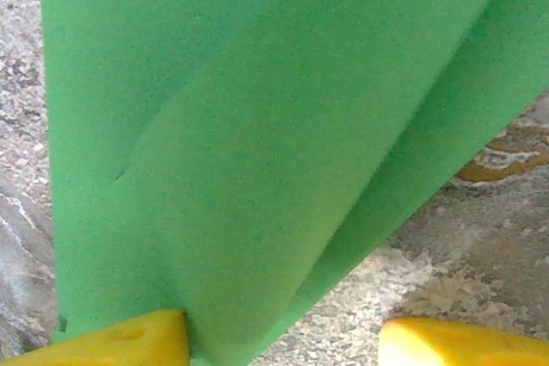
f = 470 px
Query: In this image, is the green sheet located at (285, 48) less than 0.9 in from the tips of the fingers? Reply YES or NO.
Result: NO
